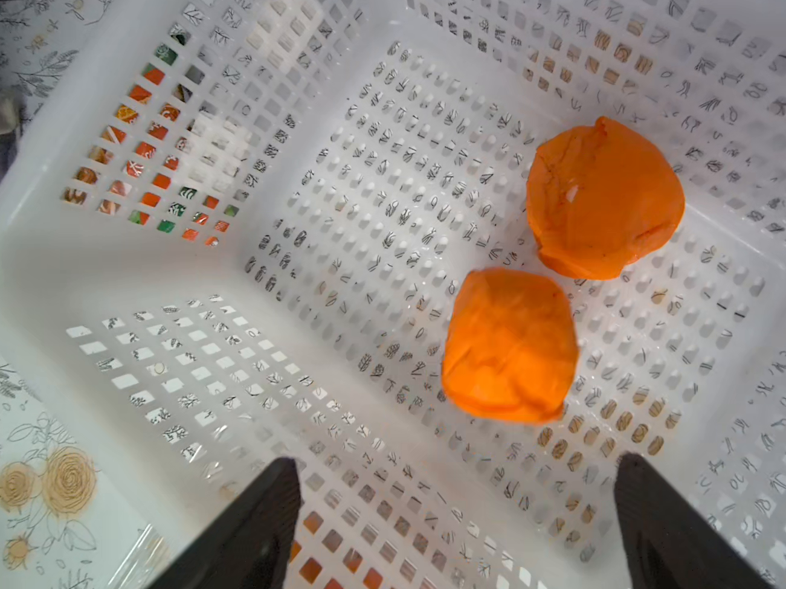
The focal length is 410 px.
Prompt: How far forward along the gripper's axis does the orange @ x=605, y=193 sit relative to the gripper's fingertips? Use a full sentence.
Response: Ignoring sideways offset, the orange @ x=605, y=193 is ahead of the fingertips along the approach axis by 4.3 inches.

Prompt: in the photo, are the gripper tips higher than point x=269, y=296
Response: No.

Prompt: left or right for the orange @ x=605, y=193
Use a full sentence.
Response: To bring the tool in line with the orange @ x=605, y=193, nudge it right.

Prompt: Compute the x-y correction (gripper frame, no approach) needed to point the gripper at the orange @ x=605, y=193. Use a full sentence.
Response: The sideways and vertical offset from the gripper's axis to the orange @ x=605, y=193 is 2.6 inches right and 1.1 inches up.

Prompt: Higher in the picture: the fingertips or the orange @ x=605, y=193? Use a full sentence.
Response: The orange @ x=605, y=193 is higher in the picture.

